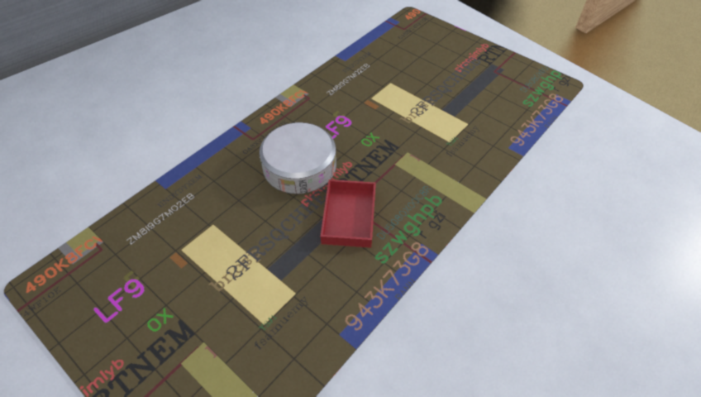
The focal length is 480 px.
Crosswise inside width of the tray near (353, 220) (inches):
1.9
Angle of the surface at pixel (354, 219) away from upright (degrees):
90
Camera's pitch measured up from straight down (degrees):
38
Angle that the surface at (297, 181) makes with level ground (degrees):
88
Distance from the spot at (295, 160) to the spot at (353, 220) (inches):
3.6
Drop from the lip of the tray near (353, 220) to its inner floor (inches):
0.5
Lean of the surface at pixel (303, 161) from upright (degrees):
90
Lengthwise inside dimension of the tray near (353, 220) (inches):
2.8
